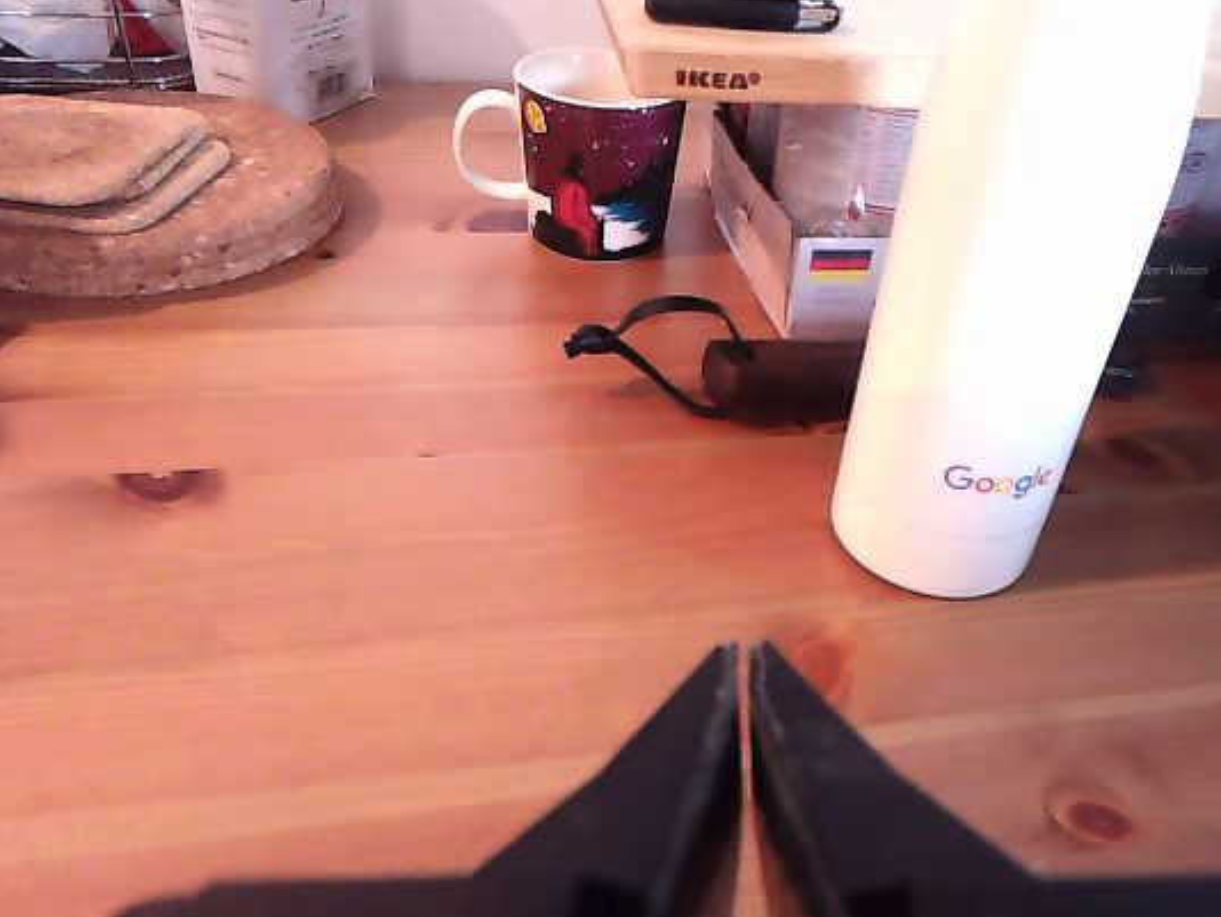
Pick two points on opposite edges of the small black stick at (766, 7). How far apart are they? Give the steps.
Real span ≈ 7.0 cm
Edge pixels: (645, 2), (839, 11)
Apparent span = √((839 - 645)² + (11 - 2)²) = 194 px
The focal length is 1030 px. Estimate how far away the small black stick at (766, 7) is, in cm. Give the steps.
Depth = focal length · real span / apparent span = 1030 · 7.0 / 194 = 37.2 cm
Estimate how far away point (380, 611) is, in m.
0.32
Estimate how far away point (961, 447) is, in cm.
30.6
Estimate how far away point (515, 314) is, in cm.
47.0
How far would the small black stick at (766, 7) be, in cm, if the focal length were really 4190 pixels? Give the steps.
Depth = focal length · real span / apparent span = 4190 · 7.0 / 194 = 151.2 cm
